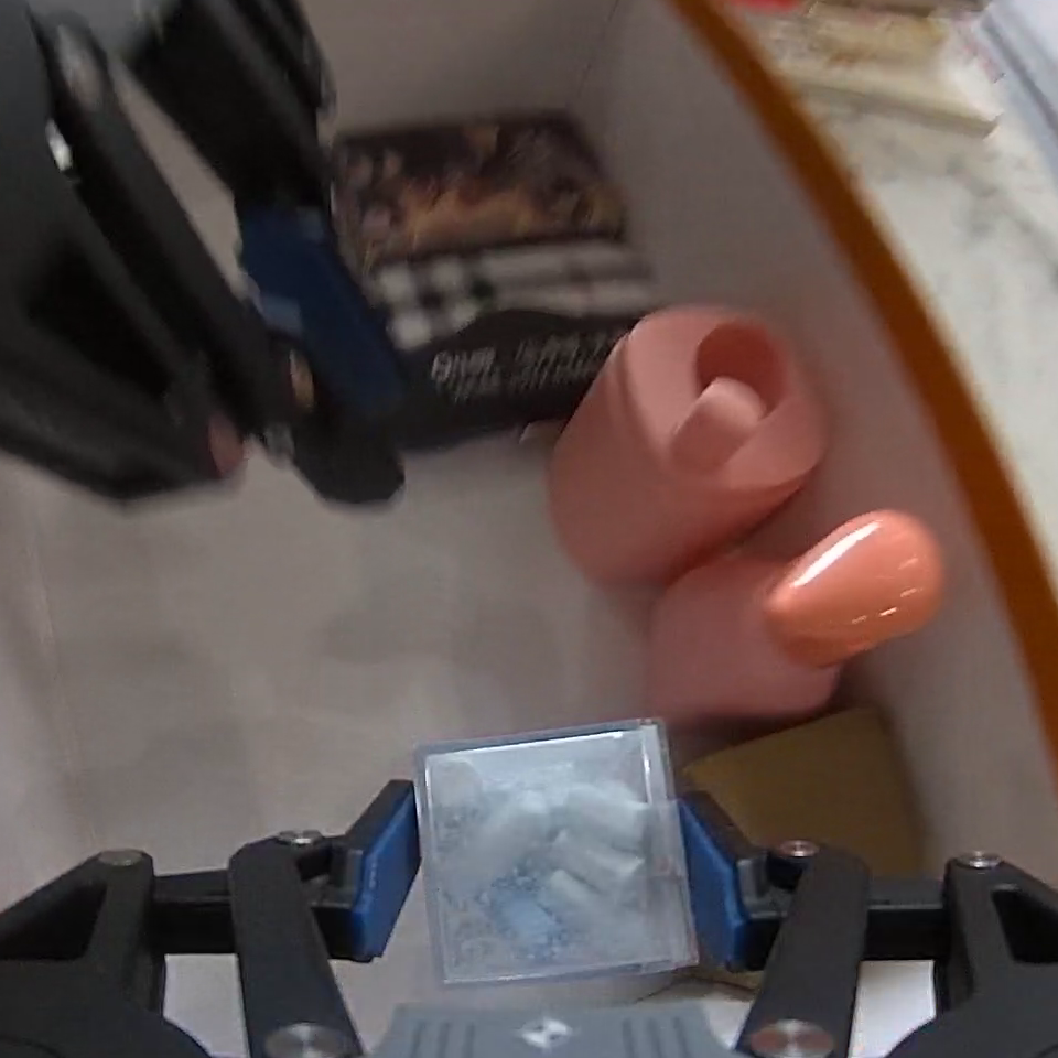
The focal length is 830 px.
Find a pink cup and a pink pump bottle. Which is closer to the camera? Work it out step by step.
Pink cup: pixel (676, 443), depth: about 18.4 cm
Pink pump bottle: pixel (842, 586), depth: about 15.4 cm
Comparison: 15.4 < 18.4
Closer to the camera: pink pump bottle
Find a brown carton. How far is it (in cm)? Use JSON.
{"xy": [819, 784], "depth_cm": 19.3}
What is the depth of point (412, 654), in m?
0.233
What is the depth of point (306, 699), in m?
0.222
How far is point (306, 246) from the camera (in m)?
0.145
